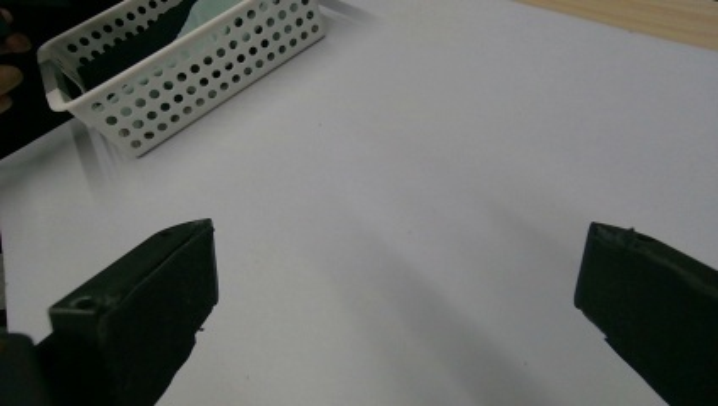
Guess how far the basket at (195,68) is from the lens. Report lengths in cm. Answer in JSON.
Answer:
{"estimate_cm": 34.0}
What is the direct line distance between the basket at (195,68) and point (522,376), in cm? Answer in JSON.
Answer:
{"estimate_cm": 35.1}
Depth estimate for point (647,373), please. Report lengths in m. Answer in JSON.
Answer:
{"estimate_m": 0.068}
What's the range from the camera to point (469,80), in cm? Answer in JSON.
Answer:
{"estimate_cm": 29.9}
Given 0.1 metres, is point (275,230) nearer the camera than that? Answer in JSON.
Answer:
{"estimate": false}
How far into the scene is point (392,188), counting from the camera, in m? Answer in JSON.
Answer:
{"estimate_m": 0.256}
